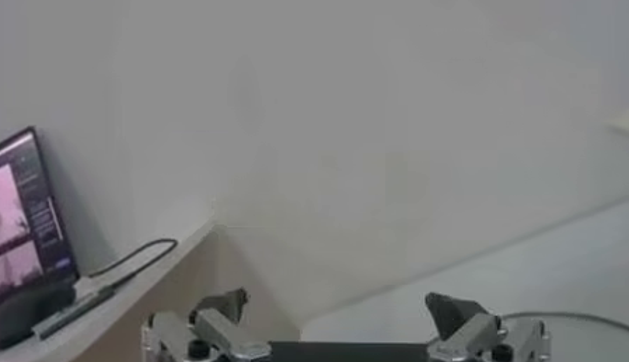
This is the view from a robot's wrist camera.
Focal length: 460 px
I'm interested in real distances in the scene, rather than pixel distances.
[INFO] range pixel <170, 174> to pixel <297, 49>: 26.8 cm
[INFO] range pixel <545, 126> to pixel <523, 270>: 18.6 cm
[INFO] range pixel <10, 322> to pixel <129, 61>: 37.9 cm
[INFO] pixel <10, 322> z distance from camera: 48.1 cm
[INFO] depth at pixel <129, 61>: 67.5 cm
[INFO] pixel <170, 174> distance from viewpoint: 70.2 cm
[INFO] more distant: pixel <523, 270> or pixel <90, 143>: Pixel <90, 143>
